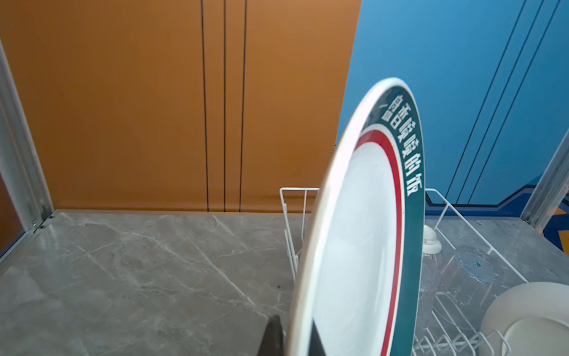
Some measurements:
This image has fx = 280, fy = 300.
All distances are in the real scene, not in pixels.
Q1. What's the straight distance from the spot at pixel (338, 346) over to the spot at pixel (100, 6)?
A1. 56.7 centimetres

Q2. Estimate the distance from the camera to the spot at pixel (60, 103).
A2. 52.4 centimetres

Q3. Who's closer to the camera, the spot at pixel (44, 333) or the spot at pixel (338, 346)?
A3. The spot at pixel (338, 346)

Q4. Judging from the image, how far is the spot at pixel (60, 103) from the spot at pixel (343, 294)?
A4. 60.8 centimetres

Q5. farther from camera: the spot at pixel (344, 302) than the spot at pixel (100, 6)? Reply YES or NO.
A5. NO

